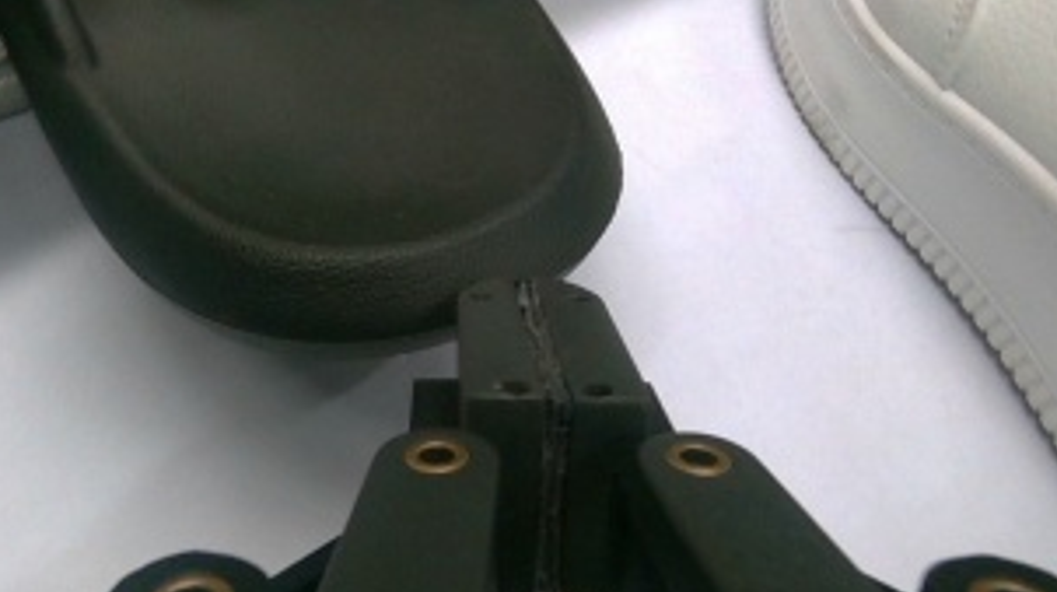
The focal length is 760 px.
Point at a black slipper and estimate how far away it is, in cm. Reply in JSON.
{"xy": [316, 103], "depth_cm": 12.9}
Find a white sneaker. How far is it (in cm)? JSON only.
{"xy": [999, 64], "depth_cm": 15.2}
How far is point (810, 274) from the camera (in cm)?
17.5
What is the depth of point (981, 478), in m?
0.151
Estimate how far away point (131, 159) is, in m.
0.102
